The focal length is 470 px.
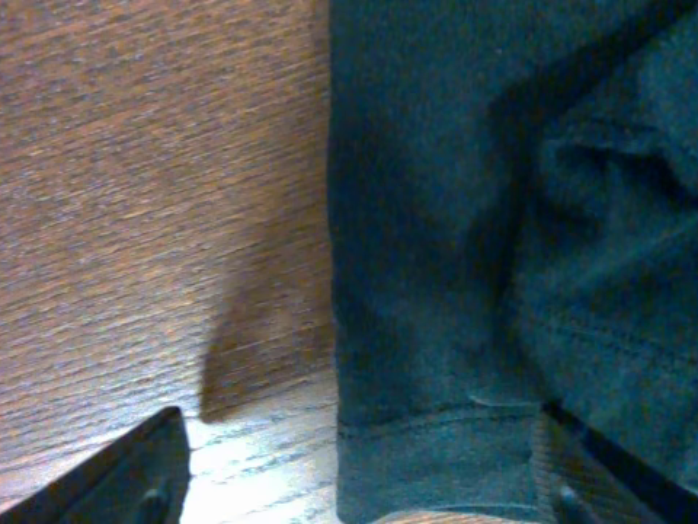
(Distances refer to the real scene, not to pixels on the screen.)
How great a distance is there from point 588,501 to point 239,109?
3.66 inches

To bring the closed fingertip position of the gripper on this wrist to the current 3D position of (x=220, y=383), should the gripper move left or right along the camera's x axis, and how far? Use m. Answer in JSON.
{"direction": "left", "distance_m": 0.030}

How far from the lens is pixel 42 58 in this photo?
0.095 m

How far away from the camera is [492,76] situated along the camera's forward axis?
0.083 metres

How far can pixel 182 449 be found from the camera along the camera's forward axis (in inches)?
3.72

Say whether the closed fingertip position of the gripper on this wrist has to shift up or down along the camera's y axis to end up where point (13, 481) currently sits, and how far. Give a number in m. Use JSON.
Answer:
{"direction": "down", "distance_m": 0.018}

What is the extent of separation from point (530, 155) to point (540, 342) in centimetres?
3.5

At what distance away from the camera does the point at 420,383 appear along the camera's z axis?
3.69 inches

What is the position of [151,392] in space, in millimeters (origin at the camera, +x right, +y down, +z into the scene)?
(-44, 29, 106)

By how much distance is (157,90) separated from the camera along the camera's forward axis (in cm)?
9.5

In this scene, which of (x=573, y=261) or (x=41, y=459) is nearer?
(x=573, y=261)

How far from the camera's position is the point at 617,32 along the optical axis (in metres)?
0.080

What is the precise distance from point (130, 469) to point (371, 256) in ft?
0.176

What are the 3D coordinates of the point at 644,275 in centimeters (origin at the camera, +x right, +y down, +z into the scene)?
(5.5, 0.3, 8.5)

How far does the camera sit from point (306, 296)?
0.099 meters

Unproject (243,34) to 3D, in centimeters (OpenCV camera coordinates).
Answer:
(-2.0, -4.4, 9.2)

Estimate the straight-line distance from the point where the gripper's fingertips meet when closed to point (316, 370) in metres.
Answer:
0.016

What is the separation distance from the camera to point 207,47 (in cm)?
9.3

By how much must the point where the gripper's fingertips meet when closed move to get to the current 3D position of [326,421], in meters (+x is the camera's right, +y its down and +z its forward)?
(-0.007, 0.001, 0.008)

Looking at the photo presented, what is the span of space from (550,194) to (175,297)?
7.8 cm

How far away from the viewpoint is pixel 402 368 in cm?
9.4

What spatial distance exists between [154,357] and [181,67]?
0.061 m

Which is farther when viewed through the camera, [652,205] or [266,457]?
[266,457]
